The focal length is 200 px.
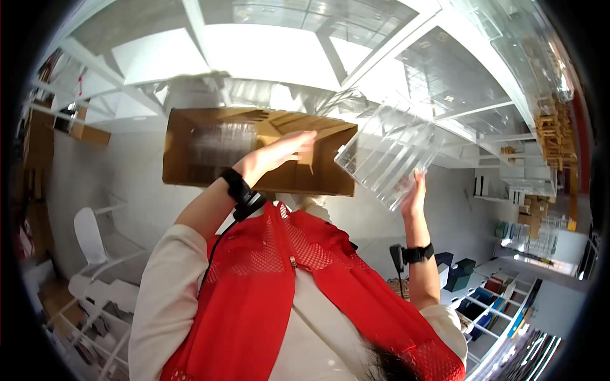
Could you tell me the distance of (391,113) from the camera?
0.96m

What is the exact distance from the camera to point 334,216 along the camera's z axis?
1.36 m

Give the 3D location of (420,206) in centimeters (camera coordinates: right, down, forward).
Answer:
(24.9, 3.6, 37.9)

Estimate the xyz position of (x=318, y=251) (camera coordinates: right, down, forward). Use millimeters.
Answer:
(23, 117, 359)

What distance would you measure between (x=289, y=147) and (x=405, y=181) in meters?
0.33

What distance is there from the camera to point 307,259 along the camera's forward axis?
0.33 metres

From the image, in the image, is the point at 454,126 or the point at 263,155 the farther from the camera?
the point at 454,126

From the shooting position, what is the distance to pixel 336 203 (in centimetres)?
128.7

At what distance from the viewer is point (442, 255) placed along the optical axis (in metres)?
1.57

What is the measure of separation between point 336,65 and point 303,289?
61.5cm

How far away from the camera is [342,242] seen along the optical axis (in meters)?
0.43

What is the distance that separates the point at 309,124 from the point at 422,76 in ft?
1.83

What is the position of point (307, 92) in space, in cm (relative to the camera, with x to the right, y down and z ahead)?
(0.1, -46.8, 85.7)

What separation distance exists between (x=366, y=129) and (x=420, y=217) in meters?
1.07

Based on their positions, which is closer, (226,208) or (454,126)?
(226,208)

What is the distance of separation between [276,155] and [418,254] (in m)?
0.37

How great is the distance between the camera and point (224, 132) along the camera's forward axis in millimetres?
956

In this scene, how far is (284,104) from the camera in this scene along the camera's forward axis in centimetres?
87.1

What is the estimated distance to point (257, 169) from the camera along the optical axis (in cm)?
33.6

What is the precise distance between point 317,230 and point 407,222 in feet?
0.70
